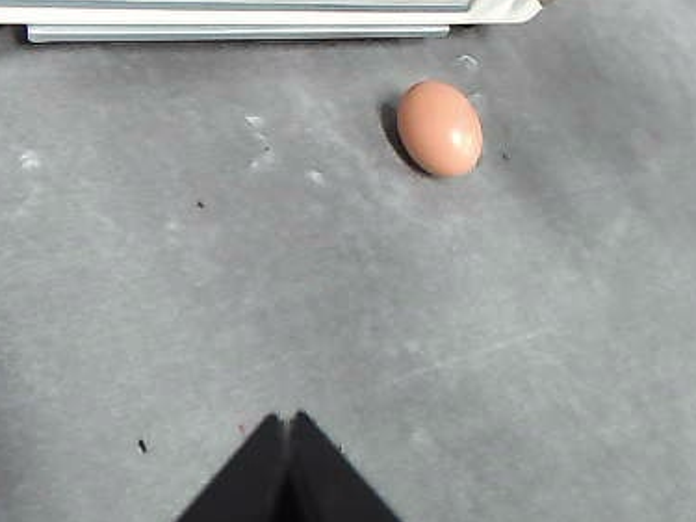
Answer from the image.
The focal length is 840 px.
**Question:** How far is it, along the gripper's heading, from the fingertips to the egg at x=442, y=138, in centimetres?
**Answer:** 35.0 cm.

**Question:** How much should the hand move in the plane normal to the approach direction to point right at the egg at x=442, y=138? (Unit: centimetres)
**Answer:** Right 8.4 cm and down 4.3 cm.

